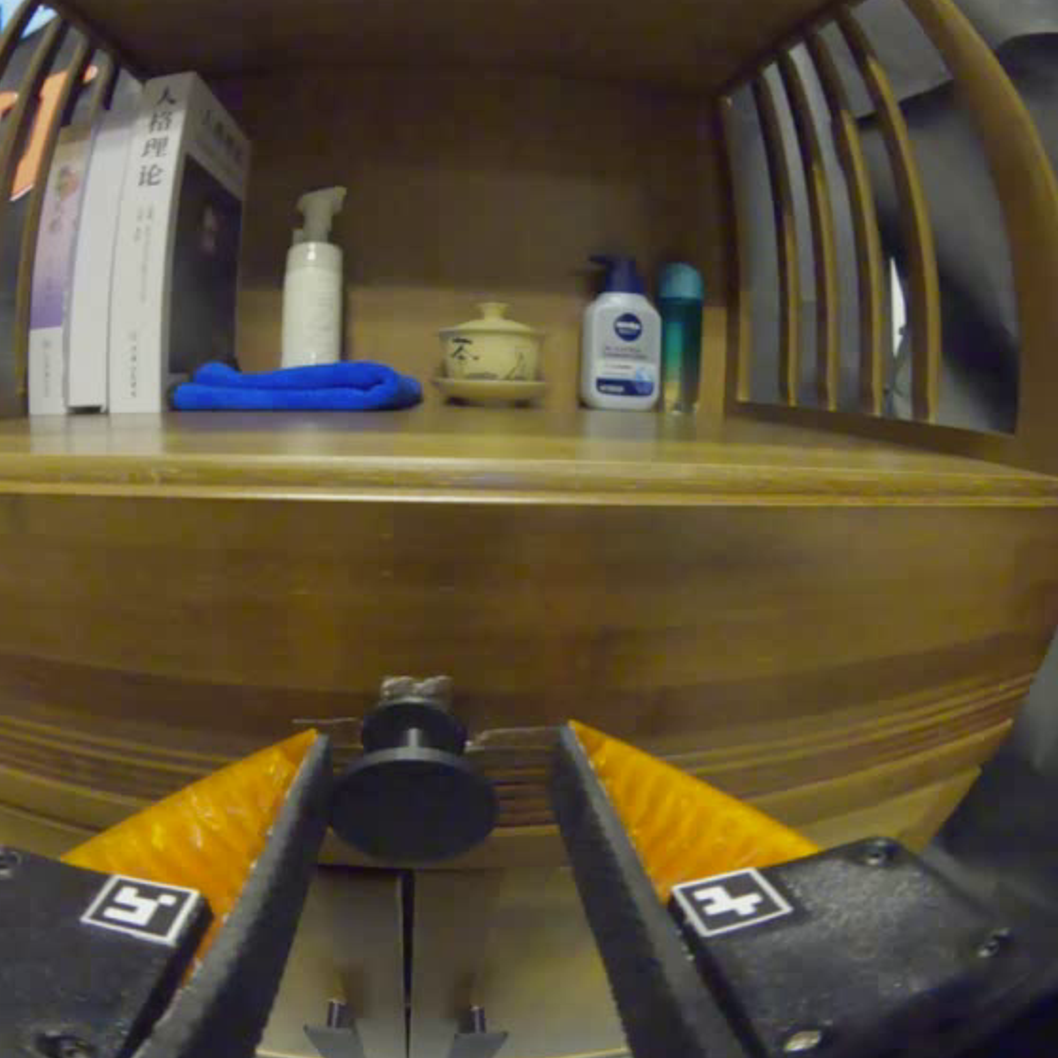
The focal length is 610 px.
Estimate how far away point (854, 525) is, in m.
0.137
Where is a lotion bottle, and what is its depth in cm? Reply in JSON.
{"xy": [617, 339], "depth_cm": 43.8}
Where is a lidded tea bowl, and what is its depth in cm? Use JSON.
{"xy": [493, 352], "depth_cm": 40.0}
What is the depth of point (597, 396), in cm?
45.1
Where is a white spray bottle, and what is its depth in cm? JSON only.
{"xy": [313, 284], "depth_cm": 41.8}
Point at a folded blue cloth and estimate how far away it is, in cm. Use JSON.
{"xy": [296, 387], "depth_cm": 34.2}
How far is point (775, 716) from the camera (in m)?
0.149
